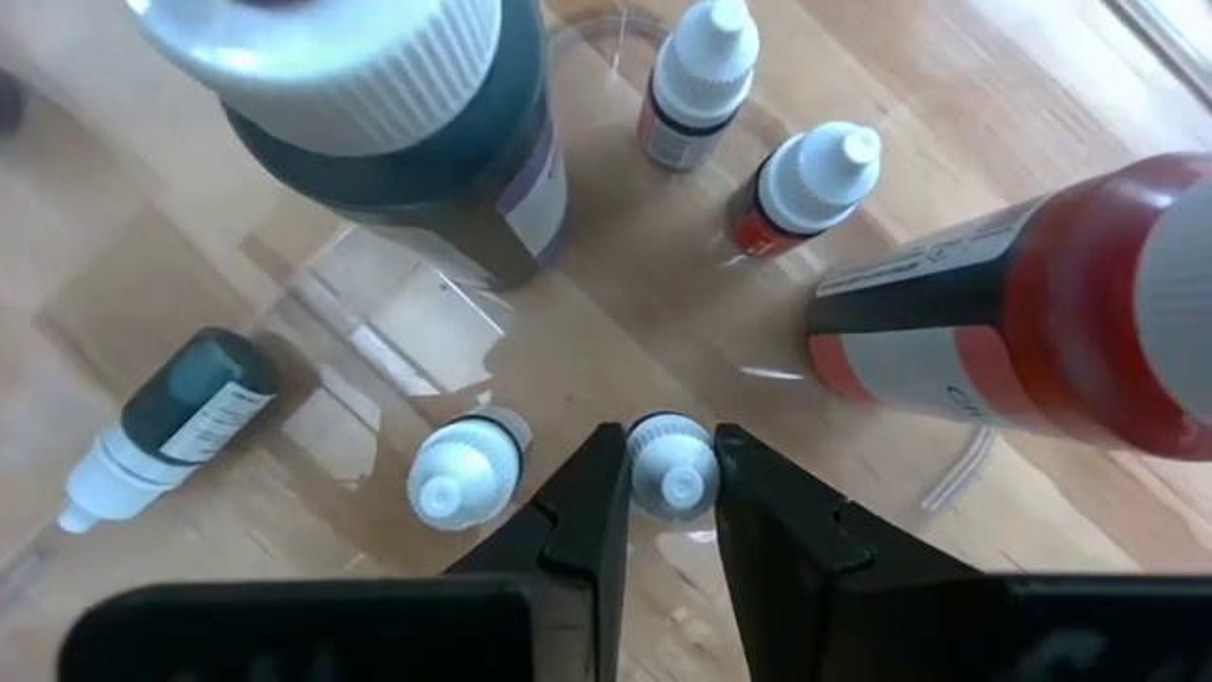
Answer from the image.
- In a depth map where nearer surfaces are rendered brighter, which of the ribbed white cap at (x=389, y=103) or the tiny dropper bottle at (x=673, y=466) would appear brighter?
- The ribbed white cap
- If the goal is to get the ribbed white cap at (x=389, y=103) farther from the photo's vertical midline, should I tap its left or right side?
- Right
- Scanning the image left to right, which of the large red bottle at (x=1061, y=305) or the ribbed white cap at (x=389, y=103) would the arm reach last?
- The large red bottle
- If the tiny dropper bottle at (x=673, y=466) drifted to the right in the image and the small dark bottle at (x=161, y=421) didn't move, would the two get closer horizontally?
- No
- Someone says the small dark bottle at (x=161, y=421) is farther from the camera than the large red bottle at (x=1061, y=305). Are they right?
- Yes
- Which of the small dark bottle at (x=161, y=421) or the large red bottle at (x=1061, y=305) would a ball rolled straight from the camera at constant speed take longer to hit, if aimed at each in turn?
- The small dark bottle
